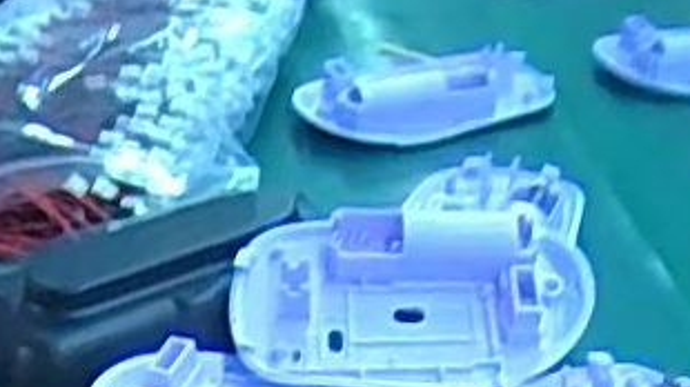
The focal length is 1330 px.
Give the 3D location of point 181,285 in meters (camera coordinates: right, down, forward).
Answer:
(-0.046, 0.026, 0.369)

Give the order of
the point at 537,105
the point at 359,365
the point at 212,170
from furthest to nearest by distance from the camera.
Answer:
the point at 537,105 > the point at 212,170 > the point at 359,365

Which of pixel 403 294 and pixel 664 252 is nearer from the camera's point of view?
pixel 403 294

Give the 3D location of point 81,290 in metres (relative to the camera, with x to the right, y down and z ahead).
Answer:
(-0.073, 0.027, 0.362)

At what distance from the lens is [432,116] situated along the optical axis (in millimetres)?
462

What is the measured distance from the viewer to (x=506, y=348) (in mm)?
352

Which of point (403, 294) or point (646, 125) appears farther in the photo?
point (646, 125)

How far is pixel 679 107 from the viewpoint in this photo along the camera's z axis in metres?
0.499

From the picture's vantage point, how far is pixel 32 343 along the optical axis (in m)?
0.360

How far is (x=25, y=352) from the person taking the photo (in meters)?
0.360

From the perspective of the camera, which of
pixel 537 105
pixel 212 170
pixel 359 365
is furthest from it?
pixel 537 105

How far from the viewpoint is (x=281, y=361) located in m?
0.354

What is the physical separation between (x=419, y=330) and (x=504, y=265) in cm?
2.9

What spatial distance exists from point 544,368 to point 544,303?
18 millimetres

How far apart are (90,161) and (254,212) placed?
0.054 m

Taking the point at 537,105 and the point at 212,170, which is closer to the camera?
the point at 212,170

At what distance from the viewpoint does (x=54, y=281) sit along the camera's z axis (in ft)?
1.190

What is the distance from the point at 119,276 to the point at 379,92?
0.462 ft

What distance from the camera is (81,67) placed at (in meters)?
0.443

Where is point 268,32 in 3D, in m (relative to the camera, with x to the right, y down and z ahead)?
(-0.029, -0.060, 0.496)

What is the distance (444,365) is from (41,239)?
0.137 metres

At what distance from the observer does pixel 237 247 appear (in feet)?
1.221

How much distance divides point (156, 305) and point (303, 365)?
46 millimetres
